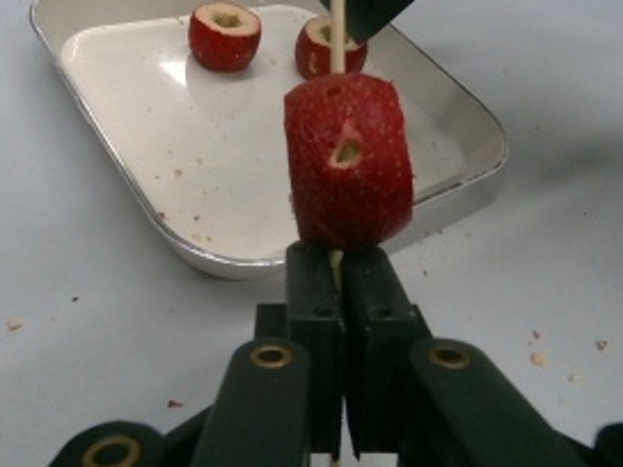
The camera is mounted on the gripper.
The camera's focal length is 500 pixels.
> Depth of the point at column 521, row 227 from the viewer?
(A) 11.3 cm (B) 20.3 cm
(B) 20.3 cm
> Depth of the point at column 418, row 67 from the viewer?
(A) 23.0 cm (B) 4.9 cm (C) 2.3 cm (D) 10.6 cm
(A) 23.0 cm
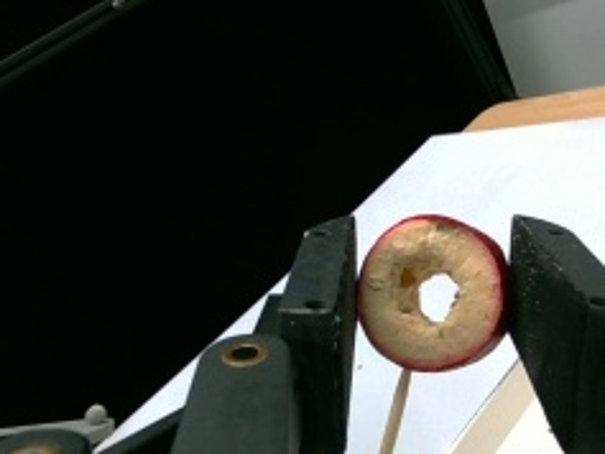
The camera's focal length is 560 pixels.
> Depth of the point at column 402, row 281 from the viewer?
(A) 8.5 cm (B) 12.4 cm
(A) 8.5 cm
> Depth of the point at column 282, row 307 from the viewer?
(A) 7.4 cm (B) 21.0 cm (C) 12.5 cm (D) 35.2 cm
(A) 7.4 cm
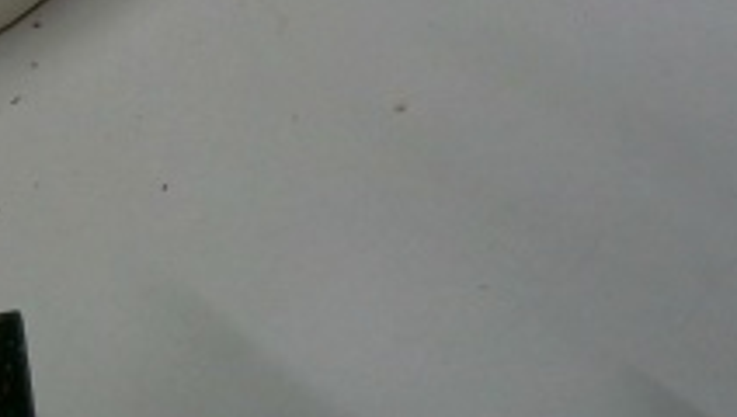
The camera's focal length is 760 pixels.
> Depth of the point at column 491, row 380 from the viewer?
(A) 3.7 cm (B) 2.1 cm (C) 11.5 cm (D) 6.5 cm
(C) 11.5 cm
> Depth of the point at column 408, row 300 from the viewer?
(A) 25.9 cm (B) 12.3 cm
(B) 12.3 cm
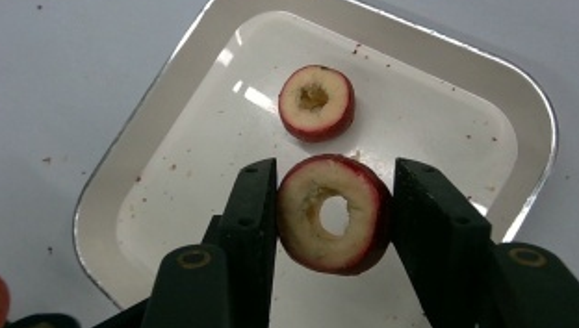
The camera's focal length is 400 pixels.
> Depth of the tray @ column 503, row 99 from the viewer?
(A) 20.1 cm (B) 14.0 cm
(B) 14.0 cm
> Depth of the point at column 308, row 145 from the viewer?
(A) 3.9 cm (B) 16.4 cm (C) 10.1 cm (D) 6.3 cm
(B) 16.4 cm
